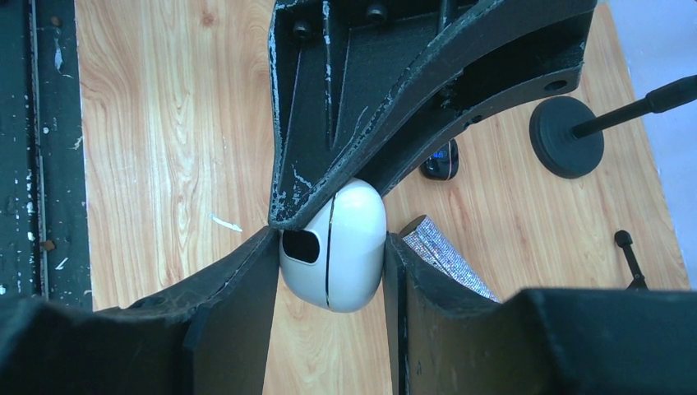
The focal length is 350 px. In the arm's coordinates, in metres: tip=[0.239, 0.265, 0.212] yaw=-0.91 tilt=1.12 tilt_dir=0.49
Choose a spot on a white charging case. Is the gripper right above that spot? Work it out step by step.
White charging case: pixel (332, 253)
Where the gripper would land: (274, 257)
Offset right in the image ~ -0.005 m, ignoring height (the point only appears right of the landing spot because of the viewpoint)
Offset up in the image ~ -0.008 m
Image right, in the arm's axes = (cos(yaw), sin(yaw)) = (cos(-0.91), sin(-0.91)) = (0.614, -0.790)
Image up, in the arm's axes = (-sin(yaw), cos(yaw)) = (0.790, 0.614)
Move = offset right * image right + offset up * image up = -0.005 * (0.614, -0.790) + (-0.008) * (0.790, 0.614) = (-0.009, -0.001) m
New position = tip + move = (0.239, 0.265) + (-0.009, -0.001) = (0.230, 0.264) m
Length of the move = sqrt((-0.009)**2 + (-0.001)**2) = 0.009 m
Lined up (within 0.02 m)? 0.009 < 0.02, so yes
